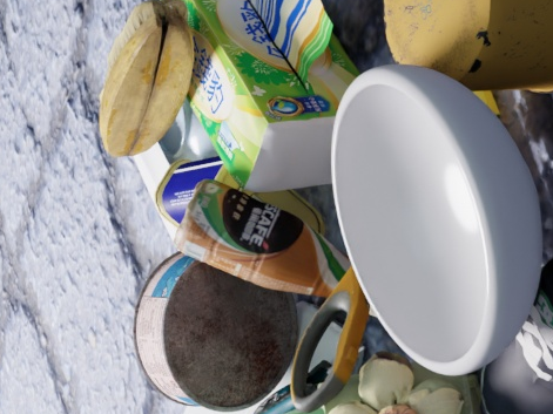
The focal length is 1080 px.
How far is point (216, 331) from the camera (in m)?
0.83
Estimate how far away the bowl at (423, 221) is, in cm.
61.0
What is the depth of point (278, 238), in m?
0.77
